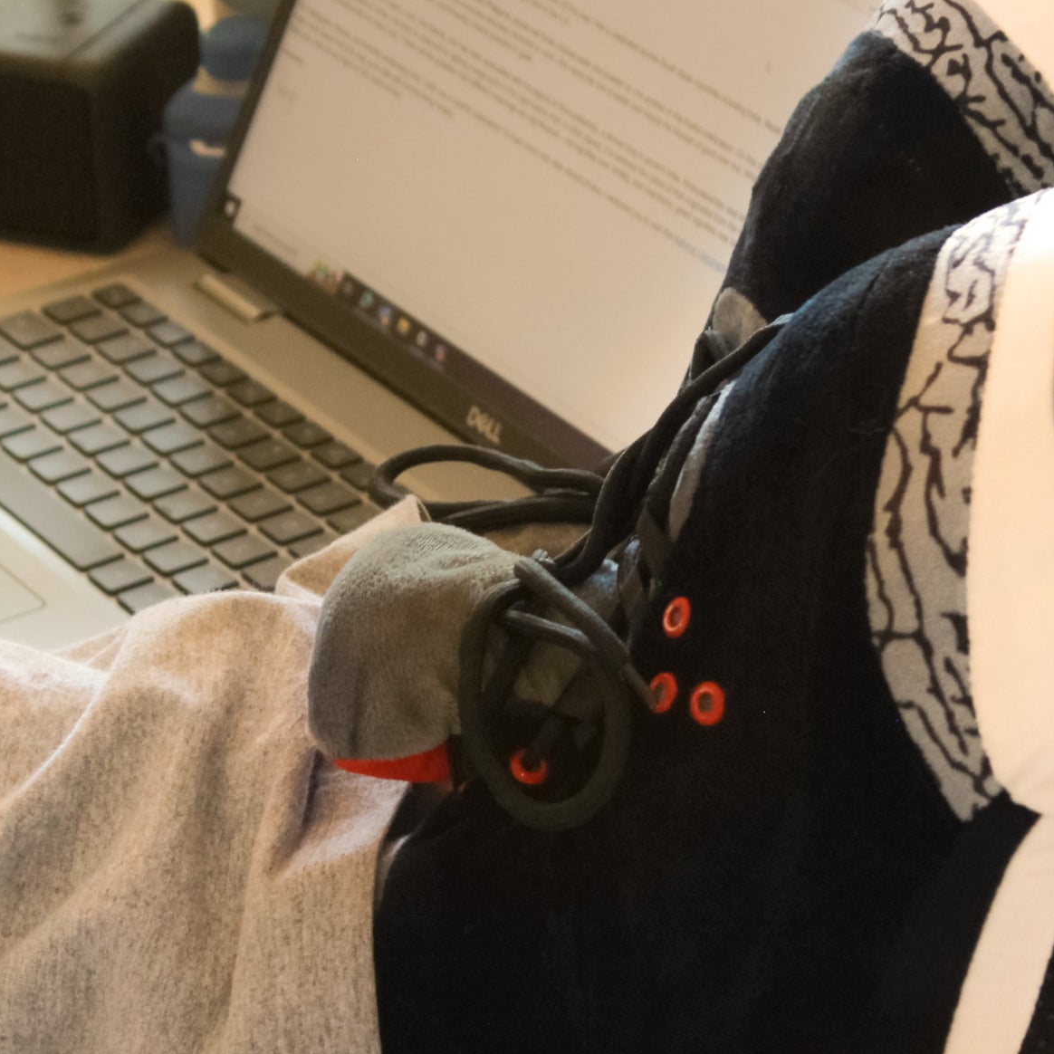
The Euclidean distance from the laptop keyboard near (x=124, y=445) to the shoelace near (x=560, y=604) measures 0.43 meters.
Checking the laptop keyboard near (x=124, y=445) against the shoelace near (x=560, y=604), the one with less depth is the shoelace.
Looking through the camera, the spot at pixel (x=341, y=798) is about 0.83 meters away.
The spot at pixel (x=39, y=736) appears at a camera distance of 0.83 meters.
